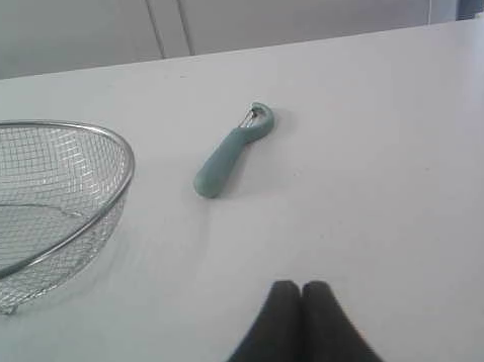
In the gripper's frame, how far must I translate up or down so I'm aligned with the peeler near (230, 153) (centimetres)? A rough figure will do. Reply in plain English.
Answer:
The gripper's vertical error to the peeler near (230, 153), expressed in its own frame, is 6 cm down.
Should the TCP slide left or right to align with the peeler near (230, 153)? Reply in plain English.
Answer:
With respect to the fingers, the peeler near (230, 153) is located on the left.
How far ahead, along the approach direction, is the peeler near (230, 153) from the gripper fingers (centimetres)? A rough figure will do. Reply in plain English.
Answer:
For the fingertips to be even with the peeler near (230, 153), the arm must advance 35 cm.
